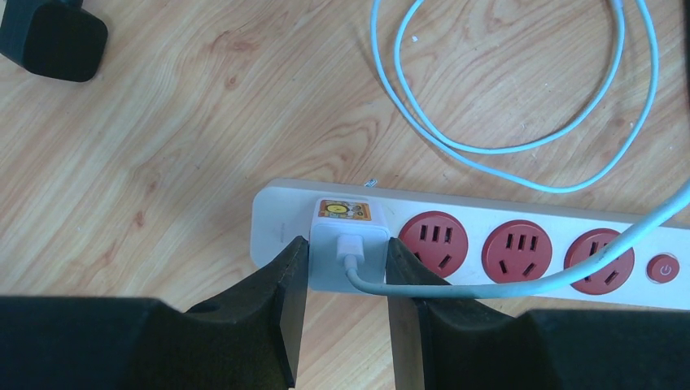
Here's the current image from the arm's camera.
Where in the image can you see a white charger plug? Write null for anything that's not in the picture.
(345, 220)

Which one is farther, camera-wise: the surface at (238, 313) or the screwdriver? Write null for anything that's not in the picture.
null

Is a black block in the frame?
Yes.

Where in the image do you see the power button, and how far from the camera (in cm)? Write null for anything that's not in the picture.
(662, 269), 18 cm

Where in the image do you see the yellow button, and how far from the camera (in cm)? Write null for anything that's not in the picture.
null

